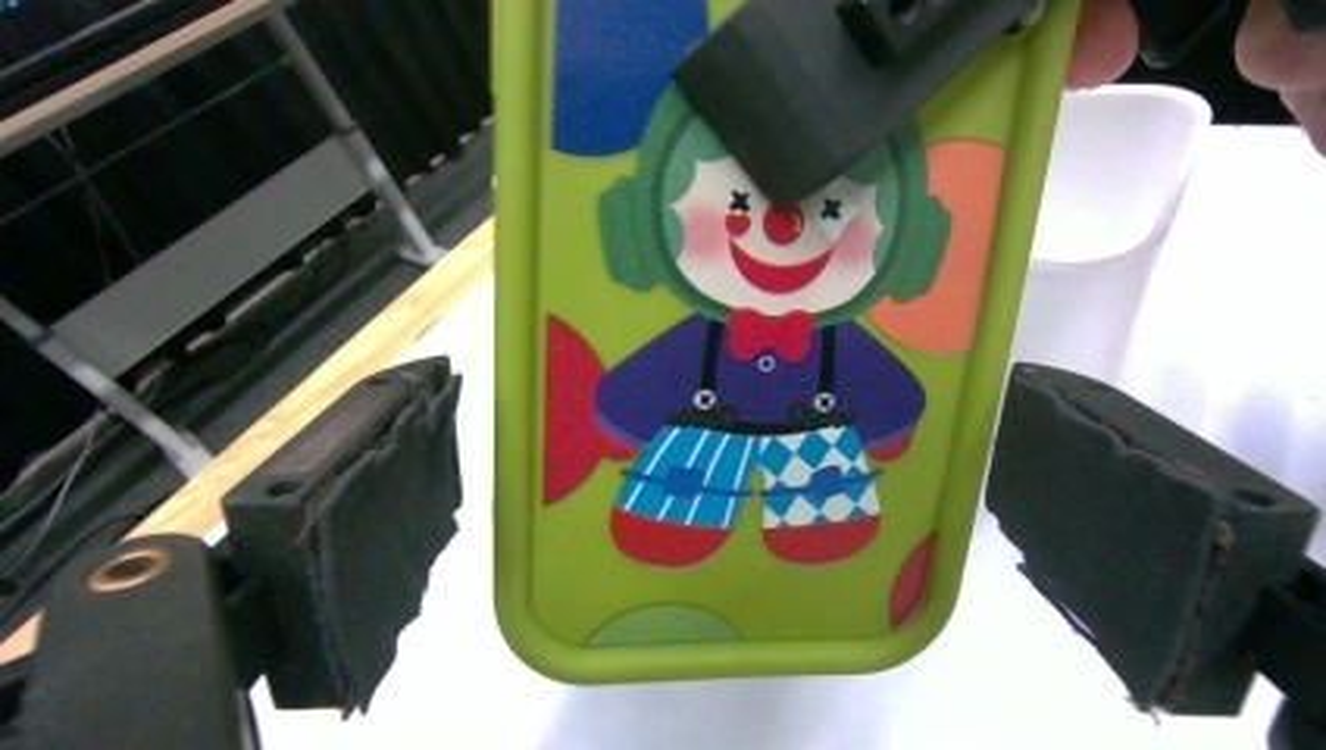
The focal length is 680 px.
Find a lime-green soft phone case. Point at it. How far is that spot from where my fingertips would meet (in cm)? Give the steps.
Where the fingertips would meet: pixel (720, 421), depth ≈ 11.4 cm
Lime-green soft phone case: pixel (752, 348), depth ≈ 9.0 cm
Forward = object depth - fingertip depth = 9.0 - 11.4 = -2.4 cm
Right of the fingertips ≈ 0.2 cm
Down from the fingertips ≈ -1.1 cm
Total distance = √(forward² + right² + down²) = √((-2.4)² + 0.2² + (-1.1)²) = 2.6 cm
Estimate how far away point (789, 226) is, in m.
0.086
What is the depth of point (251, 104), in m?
1.693
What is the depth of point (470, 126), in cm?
234.9
